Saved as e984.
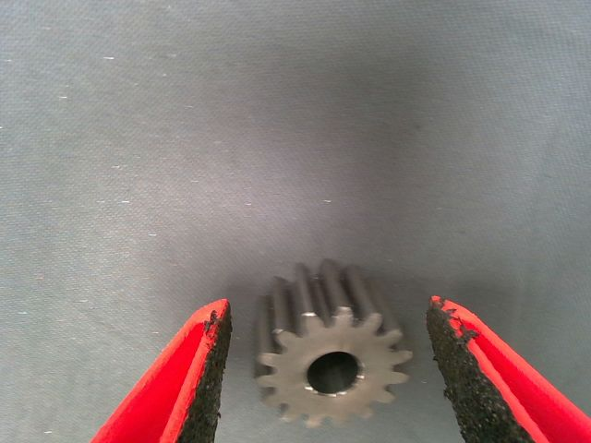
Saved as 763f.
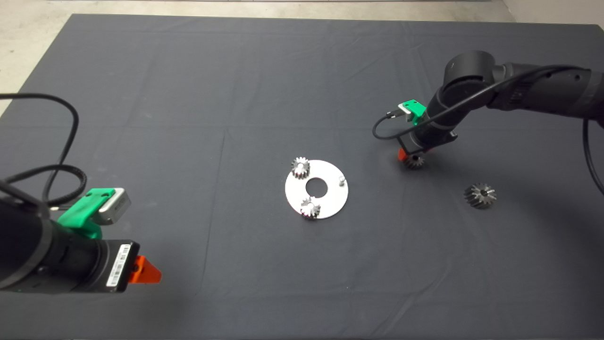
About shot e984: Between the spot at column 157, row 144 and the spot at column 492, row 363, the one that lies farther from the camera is the spot at column 157, row 144.
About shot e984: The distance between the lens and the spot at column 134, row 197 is ninety-eight millimetres.
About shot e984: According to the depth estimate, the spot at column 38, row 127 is eighty-nine millimetres from the camera.
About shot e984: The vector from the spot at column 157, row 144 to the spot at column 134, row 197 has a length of sixteen millimetres.
